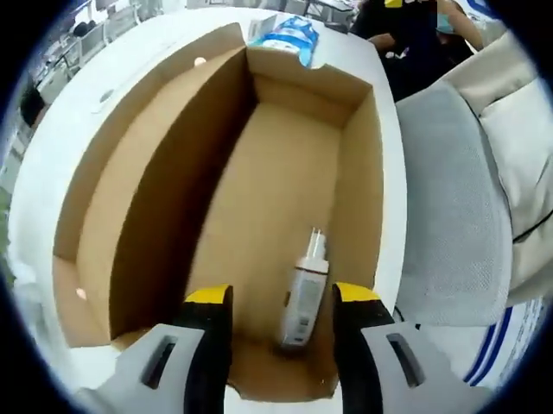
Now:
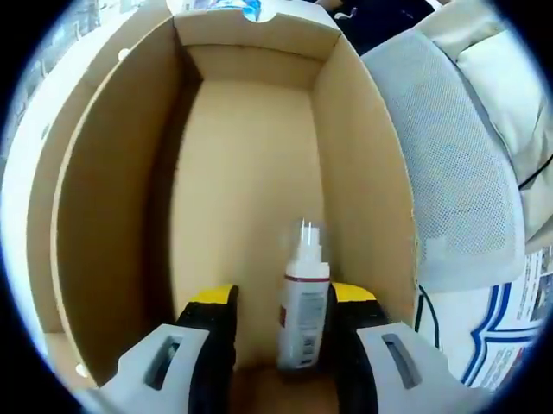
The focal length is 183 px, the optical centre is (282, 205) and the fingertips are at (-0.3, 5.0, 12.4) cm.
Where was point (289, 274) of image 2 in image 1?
[298, 265]
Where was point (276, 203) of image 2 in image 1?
[294, 213]
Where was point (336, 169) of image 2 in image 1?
[345, 195]
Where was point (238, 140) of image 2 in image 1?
[277, 158]
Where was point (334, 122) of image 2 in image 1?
[352, 159]
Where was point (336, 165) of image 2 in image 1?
[345, 192]
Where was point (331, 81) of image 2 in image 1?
[356, 126]
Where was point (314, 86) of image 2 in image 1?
[345, 127]
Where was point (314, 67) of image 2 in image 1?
[347, 112]
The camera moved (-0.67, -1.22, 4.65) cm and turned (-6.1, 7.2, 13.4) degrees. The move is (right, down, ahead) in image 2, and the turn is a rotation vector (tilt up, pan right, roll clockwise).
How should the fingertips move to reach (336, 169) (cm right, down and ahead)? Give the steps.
Match in image 1: (345, 195)
Lens distortion: small
Corrected for the turn = (345, 195) rotated by (6.1, -7.2, -13.4) degrees = (315, 165)
Shift in x = 315 − 336 = -21 px
Pixels from centre = 315 − 282 = 33 px
Depth = (focal length × move right − pixels from centre × move ahead) / shift = (183 × (-0.67) − 33 × 4.65) / (-21) = (-122.61 − 153.45) / (-21) = -276.06 / (-21) = 13.1 cm
Right of the camera ≈ 4.0 cm
Down from the camera ≈ -2.7 cm
From the fingertips = (right, down, depth) − fingertips = (4.0, -2.7, 13.1) − (-0.3, 5.0, 12.4) = (4.3, -7.7, 0.7) cm
Would the fingertips close on that exact spot? no
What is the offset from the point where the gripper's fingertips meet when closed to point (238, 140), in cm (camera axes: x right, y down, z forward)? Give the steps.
Match in image 1: (277, 158)
Lens distortion: small
Corrected for the turn = (277, 158) rotated by (6.1, -7.2, -13.4) degrees = (240, 141)
Shift in x = 240 − 238 = 2 px, too small to triangulate
Depth ≈ 14.8 cm
Right of the camera ≈ -3.9 cm
Down from the camera ≈ -5.7 cm
From the fingertips = (right, down, depth) − fingertips = (-3.9, -5.7, 14.8) − (-0.3, 5.0, 12.4) = (-3.6, -10.7, 2.4) cm
Would the fingertips close on that exact spot? no
